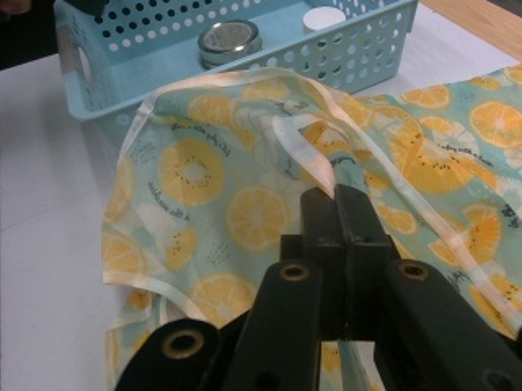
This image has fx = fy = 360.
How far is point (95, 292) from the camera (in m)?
0.252
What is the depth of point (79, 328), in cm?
23.9
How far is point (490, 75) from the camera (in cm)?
33.0
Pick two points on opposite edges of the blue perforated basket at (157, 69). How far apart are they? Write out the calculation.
Physical size ~ 29.3 cm
Edges: (61, 60), (398, 60)
Apparent size = 398 - 61 = 337 px
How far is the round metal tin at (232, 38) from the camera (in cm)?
38.3
